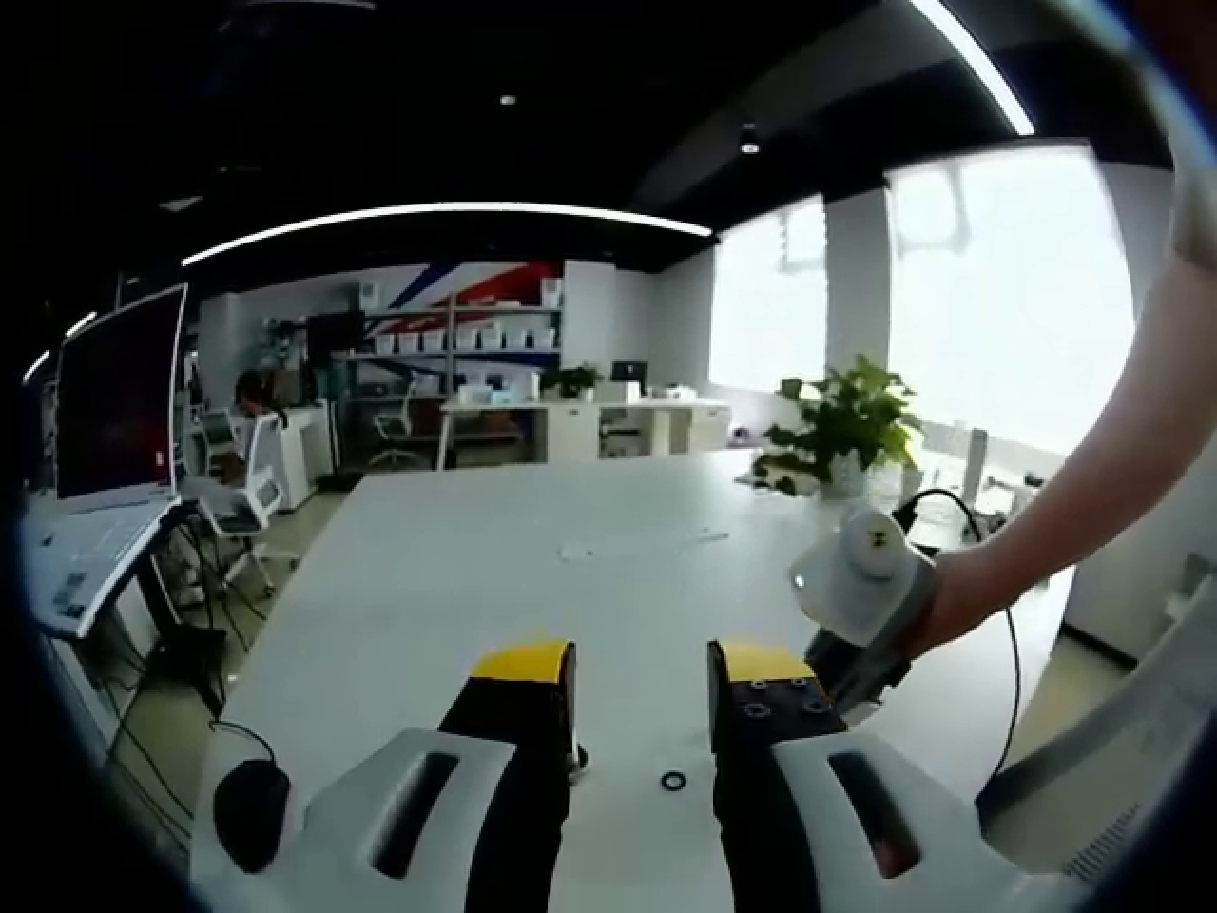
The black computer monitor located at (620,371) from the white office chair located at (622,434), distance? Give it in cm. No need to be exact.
Close to 82 centimetres.
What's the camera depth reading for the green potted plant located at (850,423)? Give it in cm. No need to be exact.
Roughly 87 centimetres from the viewpoint.
